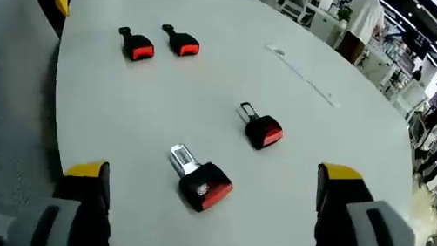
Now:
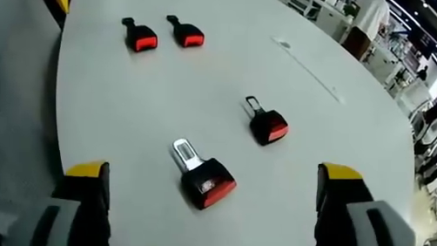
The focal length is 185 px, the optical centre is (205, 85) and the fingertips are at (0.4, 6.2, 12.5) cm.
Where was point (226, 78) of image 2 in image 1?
[221, 86]
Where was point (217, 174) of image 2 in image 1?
[214, 178]
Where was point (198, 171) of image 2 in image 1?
[196, 175]
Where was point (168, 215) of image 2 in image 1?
[166, 217]
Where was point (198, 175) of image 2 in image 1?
[196, 179]
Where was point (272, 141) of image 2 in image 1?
[266, 145]
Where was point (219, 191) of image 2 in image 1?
[217, 194]
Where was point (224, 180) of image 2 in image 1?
[221, 183]
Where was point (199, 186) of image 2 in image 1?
[197, 189]
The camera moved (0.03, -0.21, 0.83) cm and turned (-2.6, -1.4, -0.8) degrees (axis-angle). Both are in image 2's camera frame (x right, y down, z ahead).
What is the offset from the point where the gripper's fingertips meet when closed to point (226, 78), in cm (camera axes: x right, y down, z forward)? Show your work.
In image 1: (221, 86)
Lens distortion: small
Without the rotation = (221, 86) rotated by (2.6, 1.4, 0.8) degrees = (226, 78)
Shift in x = 226 - 226 = 0 px, too small to triangulate
Estimated depth ≈ 35.4 cm
Right of the camera ≈ 4.1 cm
Down from the camera ≈ -1.2 cm
From the fingertips = (right, down, depth) - fingertips = (4.1, -1.2, 35.4) - (0.4, 6.2, 12.5) = (3.7, -7.4, 22.9) cm
Would closing now pinch that exact spot? no
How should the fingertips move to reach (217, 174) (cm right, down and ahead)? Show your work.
In image 1: (214, 178)
Lens distortion: too large to triangulate
Estimated depth ≈ 18.4 cm
Right of the camera ≈ 1.3 cm
Down from the camera ≈ 9.7 cm
From the fingertips = (right, down, depth) - fingertips = (1.3, 9.7, 18.4) - (0.4, 6.2, 12.5) = (0.9, 3.5, 5.9) cm
Would closing now pinch that exact spot? no
